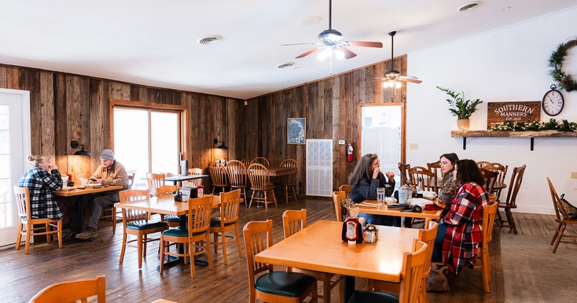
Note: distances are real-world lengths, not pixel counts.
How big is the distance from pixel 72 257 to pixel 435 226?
164 inches

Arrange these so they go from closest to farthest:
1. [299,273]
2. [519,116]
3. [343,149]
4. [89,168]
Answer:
[299,273]
[89,168]
[519,116]
[343,149]

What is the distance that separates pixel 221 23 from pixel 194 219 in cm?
228

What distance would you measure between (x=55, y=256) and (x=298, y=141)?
19.2 ft

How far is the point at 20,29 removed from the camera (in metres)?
3.99

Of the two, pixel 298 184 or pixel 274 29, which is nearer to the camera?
pixel 274 29

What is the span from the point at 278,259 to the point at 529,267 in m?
3.39

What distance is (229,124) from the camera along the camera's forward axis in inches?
373

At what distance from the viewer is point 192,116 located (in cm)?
828

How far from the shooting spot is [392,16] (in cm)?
563

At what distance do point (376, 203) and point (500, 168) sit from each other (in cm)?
340

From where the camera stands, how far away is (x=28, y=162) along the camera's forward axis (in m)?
5.22

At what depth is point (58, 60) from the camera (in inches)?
202

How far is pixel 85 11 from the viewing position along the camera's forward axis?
3731 millimetres

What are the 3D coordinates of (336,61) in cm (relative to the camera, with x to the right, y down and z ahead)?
(95, -176, 775)

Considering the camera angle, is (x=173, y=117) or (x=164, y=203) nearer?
(x=164, y=203)

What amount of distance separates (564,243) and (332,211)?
12.1 feet

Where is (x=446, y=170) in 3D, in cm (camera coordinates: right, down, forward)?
(181, 22, 450)

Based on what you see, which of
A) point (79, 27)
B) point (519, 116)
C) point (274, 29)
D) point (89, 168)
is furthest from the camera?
point (519, 116)

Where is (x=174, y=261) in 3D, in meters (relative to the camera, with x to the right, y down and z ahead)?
(-1.27, 1.23, 4.41)

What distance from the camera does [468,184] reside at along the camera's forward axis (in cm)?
346

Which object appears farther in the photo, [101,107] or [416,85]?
[416,85]

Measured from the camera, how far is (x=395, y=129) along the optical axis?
8569mm
